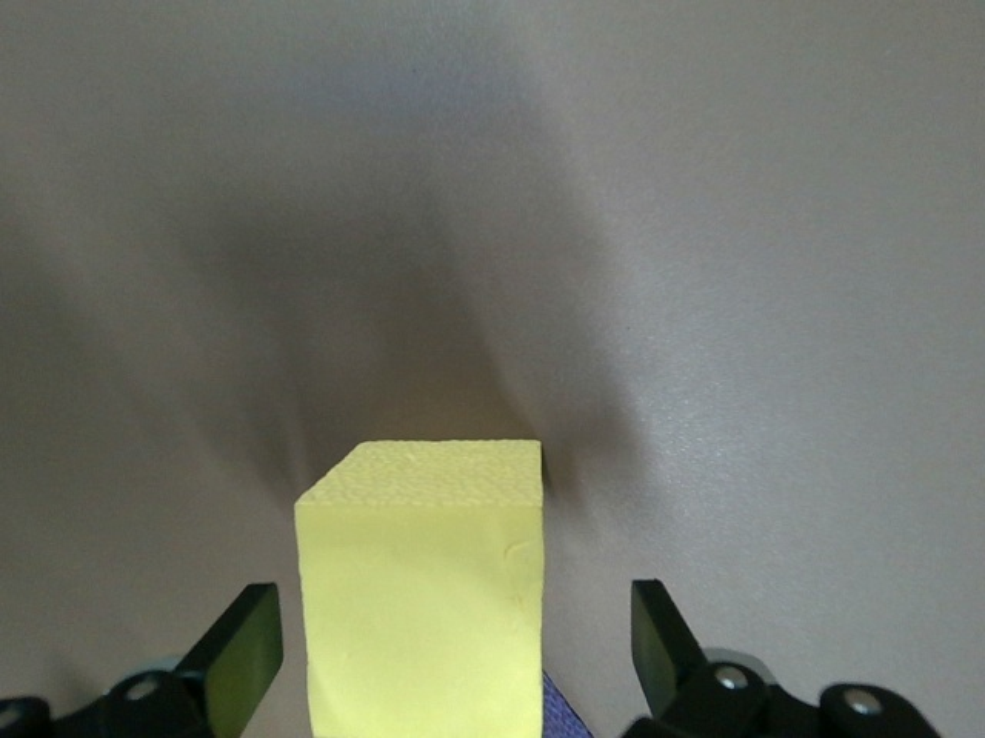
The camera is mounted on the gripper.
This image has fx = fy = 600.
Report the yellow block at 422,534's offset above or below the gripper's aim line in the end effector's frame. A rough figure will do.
The up/down offset of the yellow block from the tool axis, in the gripper's frame, is 27 mm up.
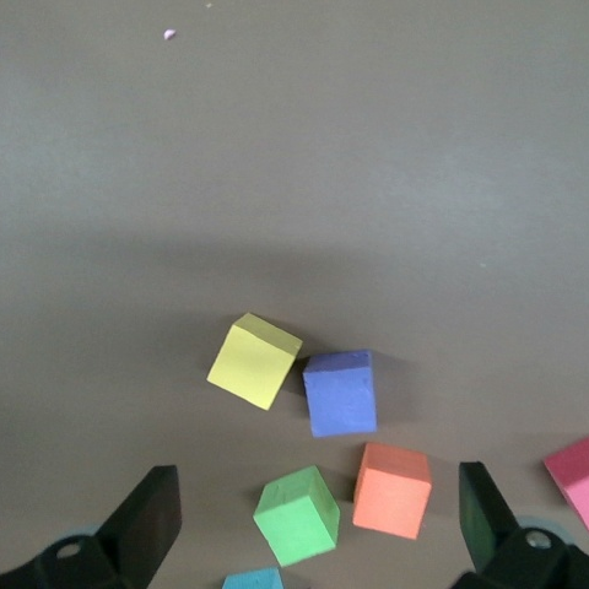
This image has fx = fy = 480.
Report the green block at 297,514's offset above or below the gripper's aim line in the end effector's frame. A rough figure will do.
The up/down offset of the green block at 297,514 from the tool axis, in the gripper's frame, is 178 mm down.
